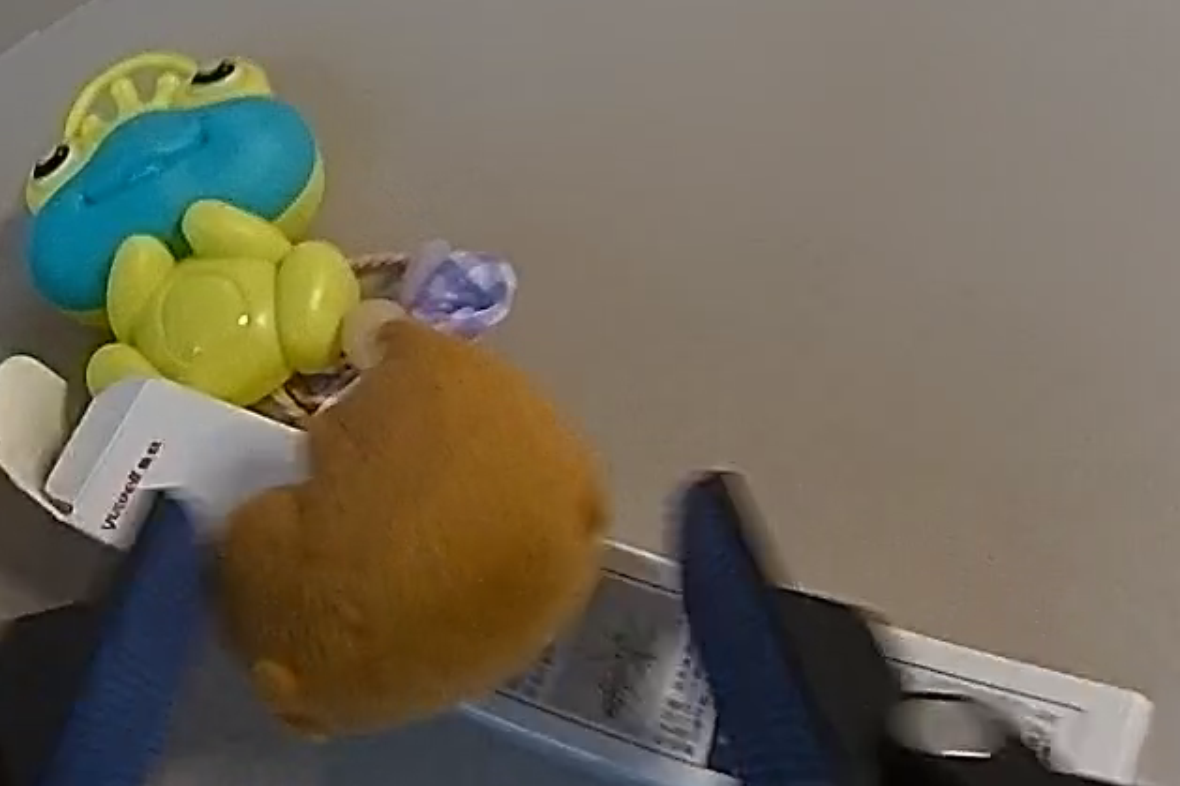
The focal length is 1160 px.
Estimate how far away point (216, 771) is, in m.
0.148
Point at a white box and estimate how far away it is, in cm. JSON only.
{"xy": [623, 668], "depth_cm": 12.5}
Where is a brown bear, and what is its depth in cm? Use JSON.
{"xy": [417, 556], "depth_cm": 10.3}
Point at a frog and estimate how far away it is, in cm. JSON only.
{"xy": [205, 229], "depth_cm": 17.6}
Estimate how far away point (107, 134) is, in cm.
19.4
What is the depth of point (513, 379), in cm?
11.2
